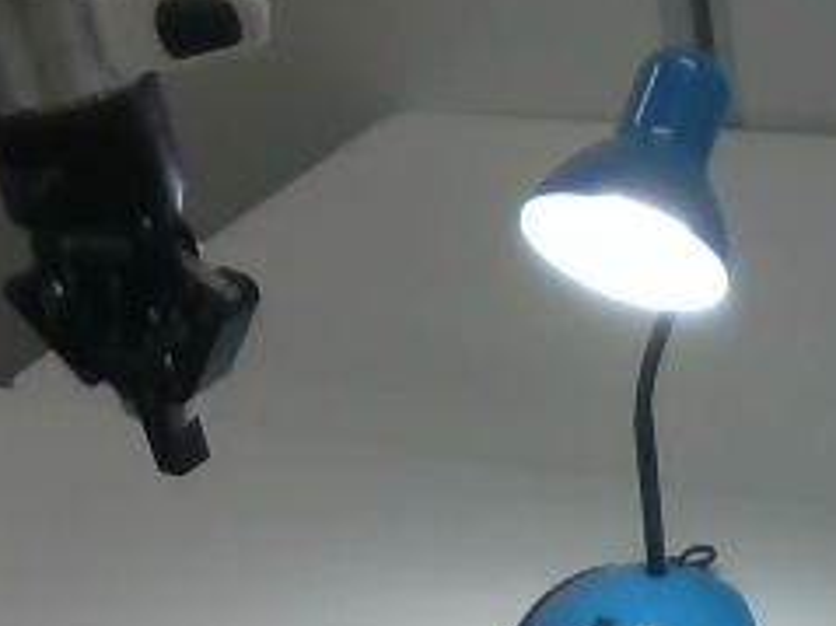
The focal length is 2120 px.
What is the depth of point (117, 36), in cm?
82.7
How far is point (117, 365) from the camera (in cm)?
92.7
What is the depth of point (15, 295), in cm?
93.4
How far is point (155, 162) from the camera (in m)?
0.87
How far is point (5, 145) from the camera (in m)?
0.85
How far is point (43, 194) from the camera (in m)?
0.85
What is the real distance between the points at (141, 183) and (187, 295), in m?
0.06
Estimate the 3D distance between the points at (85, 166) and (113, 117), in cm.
2.3
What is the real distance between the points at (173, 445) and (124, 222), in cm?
11.5
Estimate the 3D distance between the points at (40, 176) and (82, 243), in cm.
5.1
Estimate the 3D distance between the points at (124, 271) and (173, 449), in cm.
8.9
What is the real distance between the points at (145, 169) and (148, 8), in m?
0.07
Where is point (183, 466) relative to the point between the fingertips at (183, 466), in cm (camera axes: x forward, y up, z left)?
-1.2, -0.1, -0.3
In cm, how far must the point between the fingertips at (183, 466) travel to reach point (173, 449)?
2.1
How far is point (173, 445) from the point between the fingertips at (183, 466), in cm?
2.2
